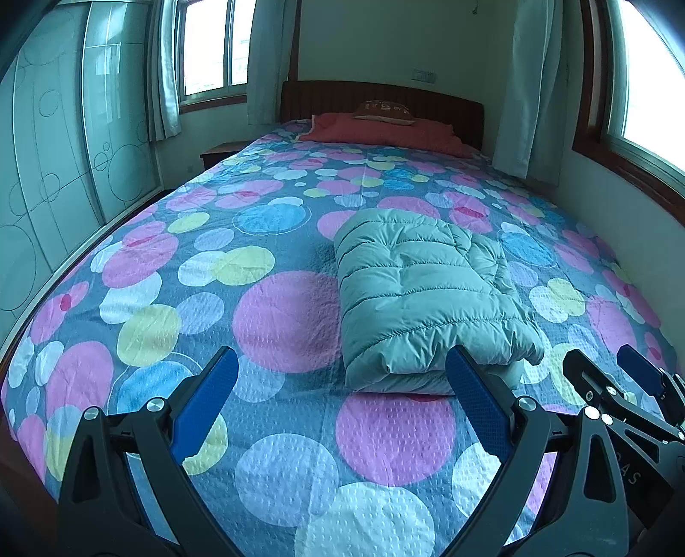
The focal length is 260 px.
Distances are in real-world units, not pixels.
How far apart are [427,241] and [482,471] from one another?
0.286m

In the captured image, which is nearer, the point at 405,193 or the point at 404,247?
the point at 404,247

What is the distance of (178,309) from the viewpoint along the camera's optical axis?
0.313 meters

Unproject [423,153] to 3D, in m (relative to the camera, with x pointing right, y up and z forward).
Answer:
(0.409, 0.628, 1.200)

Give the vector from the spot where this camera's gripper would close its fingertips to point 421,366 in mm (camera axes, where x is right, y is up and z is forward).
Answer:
(67, -42, 78)

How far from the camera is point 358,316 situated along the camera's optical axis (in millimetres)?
251

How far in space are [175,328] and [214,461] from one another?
18.3cm

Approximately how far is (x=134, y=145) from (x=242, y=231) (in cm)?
218.3

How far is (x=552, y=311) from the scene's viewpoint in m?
0.349

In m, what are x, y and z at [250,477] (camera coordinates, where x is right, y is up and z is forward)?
(-0.078, -0.170, 0.166)

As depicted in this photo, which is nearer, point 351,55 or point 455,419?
point 455,419

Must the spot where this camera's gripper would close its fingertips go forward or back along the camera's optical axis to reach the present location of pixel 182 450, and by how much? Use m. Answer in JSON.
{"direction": "back", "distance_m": 0.074}

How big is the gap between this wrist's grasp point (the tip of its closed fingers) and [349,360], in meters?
0.116

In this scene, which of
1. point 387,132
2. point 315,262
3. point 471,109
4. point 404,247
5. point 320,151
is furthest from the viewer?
point 471,109

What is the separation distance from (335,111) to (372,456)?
6.247 feet

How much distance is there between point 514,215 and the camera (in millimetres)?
648

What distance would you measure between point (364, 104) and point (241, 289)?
4.786 feet

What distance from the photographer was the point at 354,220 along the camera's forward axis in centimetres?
40.4

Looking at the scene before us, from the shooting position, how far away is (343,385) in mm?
259

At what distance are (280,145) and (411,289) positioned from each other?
1175 mm

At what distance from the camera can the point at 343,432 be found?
0.704 feet

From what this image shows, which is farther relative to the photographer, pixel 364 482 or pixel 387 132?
pixel 387 132

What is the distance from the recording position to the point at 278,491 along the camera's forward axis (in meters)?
0.159

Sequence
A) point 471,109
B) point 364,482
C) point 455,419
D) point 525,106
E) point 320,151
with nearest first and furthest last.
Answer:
point 364,482 < point 455,419 < point 525,106 < point 320,151 < point 471,109

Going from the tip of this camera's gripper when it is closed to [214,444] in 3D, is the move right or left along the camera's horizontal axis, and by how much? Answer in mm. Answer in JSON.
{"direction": "left", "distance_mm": 118}

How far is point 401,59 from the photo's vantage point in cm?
137.6

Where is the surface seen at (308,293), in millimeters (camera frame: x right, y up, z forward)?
(-48, -23, 364)
